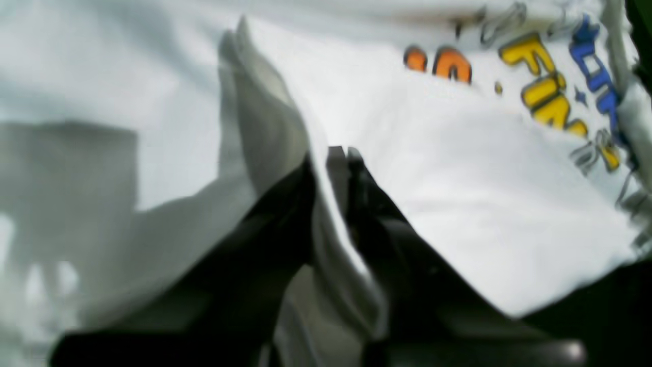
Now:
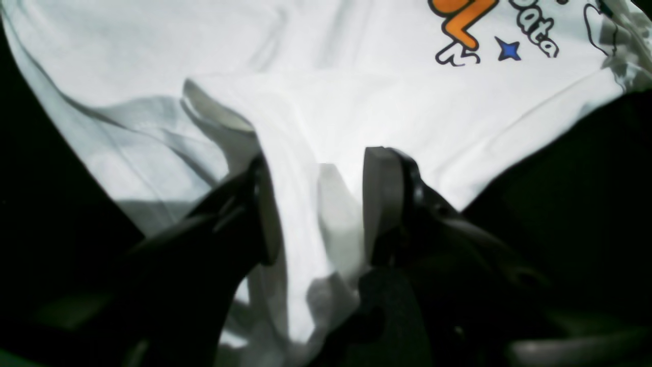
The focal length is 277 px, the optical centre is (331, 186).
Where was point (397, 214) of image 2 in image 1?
moved
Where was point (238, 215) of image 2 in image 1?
on the gripper
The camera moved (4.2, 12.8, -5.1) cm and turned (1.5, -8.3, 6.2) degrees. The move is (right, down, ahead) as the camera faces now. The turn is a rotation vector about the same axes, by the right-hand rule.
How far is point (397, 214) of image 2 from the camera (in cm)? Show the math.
Match in image 1: it moved, so can't triangulate
Estimated depth: about 8.5 cm
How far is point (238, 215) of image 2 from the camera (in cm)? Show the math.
Match in image 1: it moves with the camera, so can't triangulate
Estimated depth: about 8.0 cm
